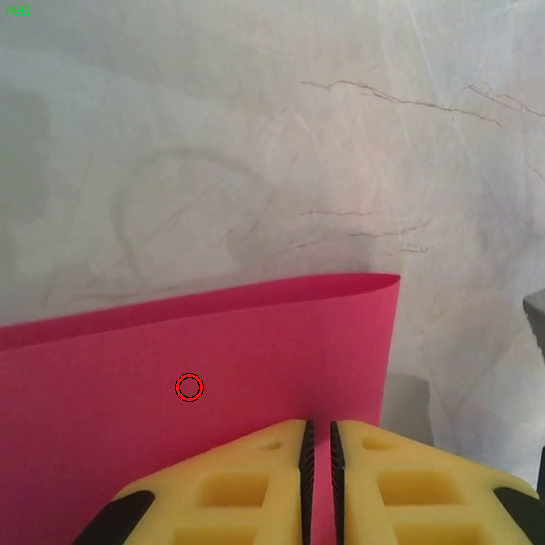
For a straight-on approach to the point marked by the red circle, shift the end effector 0.023 metres to the left and 0.020 metres up.
